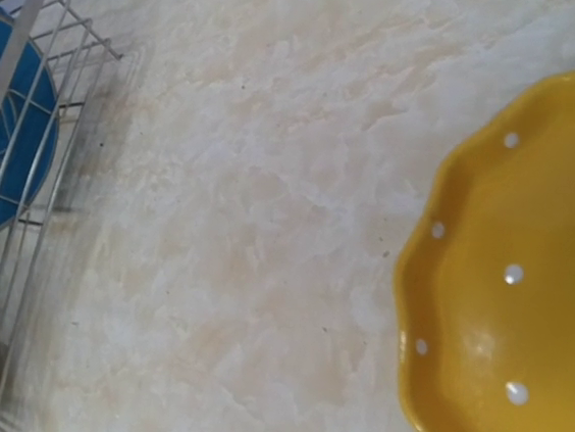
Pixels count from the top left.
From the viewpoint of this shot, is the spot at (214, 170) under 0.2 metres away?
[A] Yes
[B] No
[B]
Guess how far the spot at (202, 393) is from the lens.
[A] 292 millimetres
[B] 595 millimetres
[A]
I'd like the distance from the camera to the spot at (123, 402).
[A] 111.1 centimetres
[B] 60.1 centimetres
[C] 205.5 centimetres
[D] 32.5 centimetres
[D]
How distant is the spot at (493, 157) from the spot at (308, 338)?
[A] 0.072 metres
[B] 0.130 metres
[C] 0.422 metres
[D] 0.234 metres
[B]
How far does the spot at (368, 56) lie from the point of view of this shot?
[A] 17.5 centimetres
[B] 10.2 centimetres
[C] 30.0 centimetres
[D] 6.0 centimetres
[C]
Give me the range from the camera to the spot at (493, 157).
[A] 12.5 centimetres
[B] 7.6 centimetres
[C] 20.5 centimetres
[C]
